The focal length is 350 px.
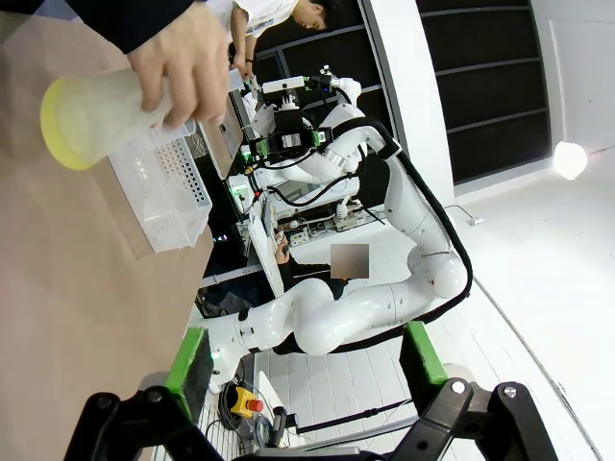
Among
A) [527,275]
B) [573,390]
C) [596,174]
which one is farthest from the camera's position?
[596,174]

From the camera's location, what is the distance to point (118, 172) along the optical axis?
50.0cm

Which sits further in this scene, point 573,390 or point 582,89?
point 582,89

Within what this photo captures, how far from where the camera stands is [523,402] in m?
0.082

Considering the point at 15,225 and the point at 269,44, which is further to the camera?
the point at 269,44

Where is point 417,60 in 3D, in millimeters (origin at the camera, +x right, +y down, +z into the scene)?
(1370, -2173, 3754)

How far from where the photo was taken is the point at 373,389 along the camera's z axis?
7.997ft

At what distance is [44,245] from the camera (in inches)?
11.95

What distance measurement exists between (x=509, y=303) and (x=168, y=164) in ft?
9.177

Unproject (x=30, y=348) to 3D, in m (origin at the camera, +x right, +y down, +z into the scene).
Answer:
(-0.259, 0.104, 0.240)

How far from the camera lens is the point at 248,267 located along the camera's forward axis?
2150mm

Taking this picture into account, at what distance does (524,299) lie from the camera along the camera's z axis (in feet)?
8.175

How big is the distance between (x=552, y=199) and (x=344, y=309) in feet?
13.373

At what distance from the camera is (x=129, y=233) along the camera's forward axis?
49.8cm

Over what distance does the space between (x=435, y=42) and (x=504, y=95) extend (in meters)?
1.250

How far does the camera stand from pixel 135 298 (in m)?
0.463

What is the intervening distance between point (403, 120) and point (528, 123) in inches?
80.10

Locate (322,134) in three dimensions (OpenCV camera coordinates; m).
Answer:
(0.025, -0.161, 0.529)

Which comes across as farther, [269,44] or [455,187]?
[455,187]

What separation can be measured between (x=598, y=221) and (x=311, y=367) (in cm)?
335.1

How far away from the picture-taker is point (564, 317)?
2115 millimetres

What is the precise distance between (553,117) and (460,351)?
4.019 meters

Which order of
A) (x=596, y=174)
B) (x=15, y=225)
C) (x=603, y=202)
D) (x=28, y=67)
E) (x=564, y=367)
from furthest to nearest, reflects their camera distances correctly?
(x=596, y=174) → (x=603, y=202) → (x=564, y=367) → (x=28, y=67) → (x=15, y=225)
